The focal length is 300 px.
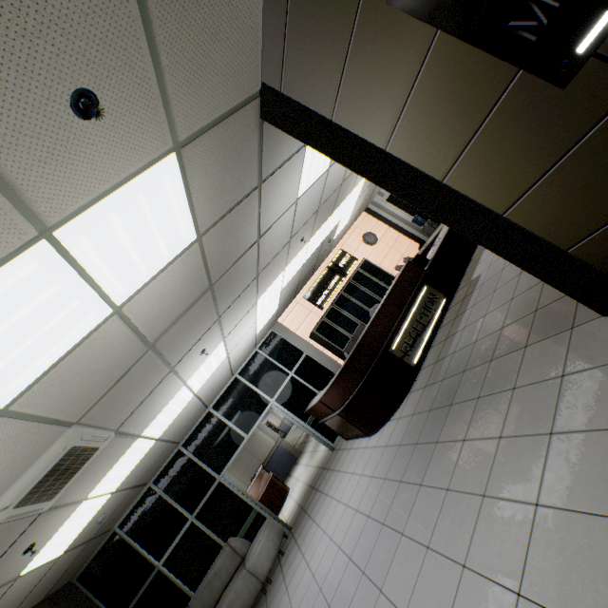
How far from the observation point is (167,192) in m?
2.31

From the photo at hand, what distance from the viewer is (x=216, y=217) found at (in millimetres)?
3084

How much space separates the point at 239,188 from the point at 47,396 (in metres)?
2.51

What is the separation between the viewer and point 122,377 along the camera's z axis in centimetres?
331

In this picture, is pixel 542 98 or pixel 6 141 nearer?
pixel 6 141

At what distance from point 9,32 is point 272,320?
24.9 feet

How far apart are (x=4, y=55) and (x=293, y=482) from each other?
1182 cm

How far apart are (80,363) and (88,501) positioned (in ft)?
10.9

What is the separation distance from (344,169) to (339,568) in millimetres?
6460

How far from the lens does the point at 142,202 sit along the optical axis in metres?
2.16

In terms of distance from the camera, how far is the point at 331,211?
720 centimetres

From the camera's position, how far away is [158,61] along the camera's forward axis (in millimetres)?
1701

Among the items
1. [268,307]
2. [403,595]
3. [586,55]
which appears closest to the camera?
[586,55]

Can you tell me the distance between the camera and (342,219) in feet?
29.7

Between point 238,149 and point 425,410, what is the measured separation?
4003 mm

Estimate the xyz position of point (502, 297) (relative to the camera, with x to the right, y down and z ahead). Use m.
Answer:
(2.75, -0.09, 4.21)

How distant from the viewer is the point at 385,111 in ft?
7.12

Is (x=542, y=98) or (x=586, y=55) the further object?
(x=542, y=98)

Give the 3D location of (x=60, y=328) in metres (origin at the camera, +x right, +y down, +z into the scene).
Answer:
(-1.74, 0.17, 2.17)

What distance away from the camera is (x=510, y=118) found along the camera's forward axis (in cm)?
181

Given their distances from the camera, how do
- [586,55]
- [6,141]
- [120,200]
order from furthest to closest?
[120,200]
[586,55]
[6,141]

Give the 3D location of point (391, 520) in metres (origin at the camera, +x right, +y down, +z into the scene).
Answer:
(0.97, 2.39, 3.36)
